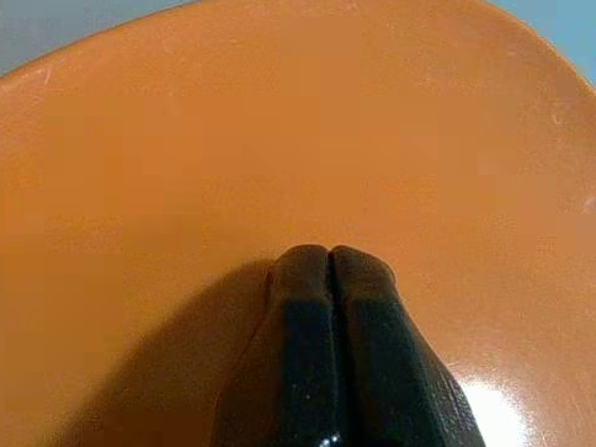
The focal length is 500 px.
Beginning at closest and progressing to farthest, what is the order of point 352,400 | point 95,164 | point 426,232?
point 352,400 → point 95,164 → point 426,232

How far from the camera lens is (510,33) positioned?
0.450 ft

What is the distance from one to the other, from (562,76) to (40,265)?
0.138 metres

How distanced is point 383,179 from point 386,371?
0.063 metres

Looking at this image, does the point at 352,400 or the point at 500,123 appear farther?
the point at 500,123

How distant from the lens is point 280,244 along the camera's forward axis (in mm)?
102

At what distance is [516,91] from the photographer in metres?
0.133

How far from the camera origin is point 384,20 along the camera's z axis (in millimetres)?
123

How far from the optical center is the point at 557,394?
4.36 inches

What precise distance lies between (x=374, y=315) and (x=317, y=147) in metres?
0.053

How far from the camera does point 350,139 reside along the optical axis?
0.385 ft

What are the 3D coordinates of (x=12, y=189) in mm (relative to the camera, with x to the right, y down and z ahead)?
(-50, -6, 86)

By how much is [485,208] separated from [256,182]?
2.26 inches

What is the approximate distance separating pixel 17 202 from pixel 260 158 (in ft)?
0.156

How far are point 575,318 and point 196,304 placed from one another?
3.54 inches

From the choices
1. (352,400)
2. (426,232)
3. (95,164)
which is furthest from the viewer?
(426,232)

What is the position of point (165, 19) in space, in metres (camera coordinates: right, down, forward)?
(-0.028, -0.043, 0.105)

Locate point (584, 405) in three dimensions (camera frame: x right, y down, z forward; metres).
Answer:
(0.064, 0.041, 0.112)

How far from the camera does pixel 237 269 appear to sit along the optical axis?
0.097m

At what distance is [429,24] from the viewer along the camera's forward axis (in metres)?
0.127

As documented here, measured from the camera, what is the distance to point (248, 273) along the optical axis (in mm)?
97

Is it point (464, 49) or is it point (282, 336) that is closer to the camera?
point (282, 336)

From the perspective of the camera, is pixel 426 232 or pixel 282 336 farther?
pixel 426 232
